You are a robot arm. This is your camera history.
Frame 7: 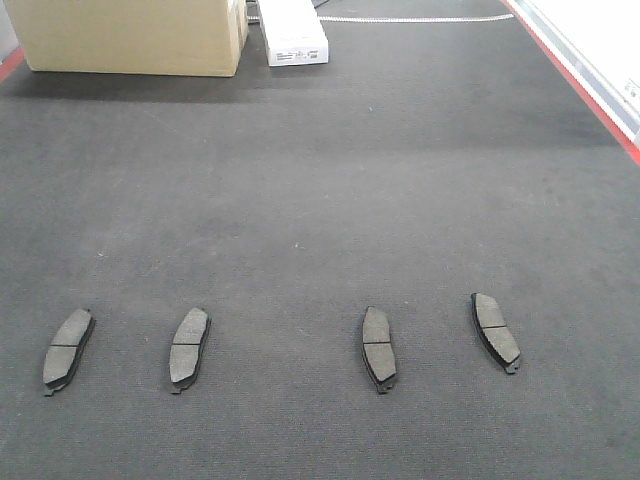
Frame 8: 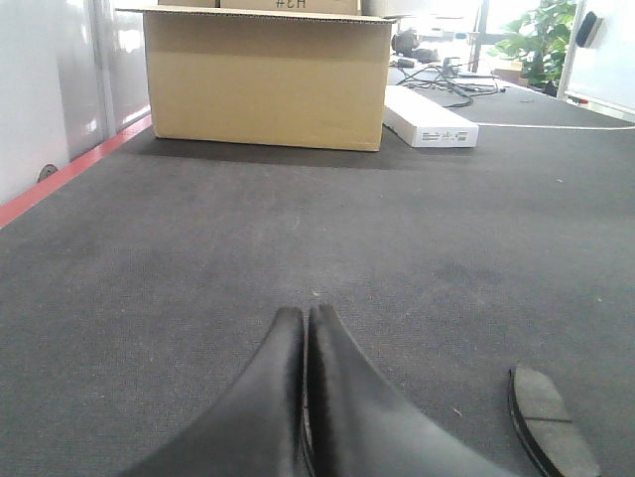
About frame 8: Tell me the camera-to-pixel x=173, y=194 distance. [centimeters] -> 70.7
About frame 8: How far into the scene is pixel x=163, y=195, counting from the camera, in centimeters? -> 70.1
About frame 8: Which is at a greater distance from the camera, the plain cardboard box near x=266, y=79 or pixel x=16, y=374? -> plain cardboard box near x=266, y=79
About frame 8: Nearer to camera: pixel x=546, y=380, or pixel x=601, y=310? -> pixel x=546, y=380
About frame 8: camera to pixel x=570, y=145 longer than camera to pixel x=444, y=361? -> Yes.
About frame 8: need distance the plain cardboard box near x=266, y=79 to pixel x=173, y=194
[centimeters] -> 33.8
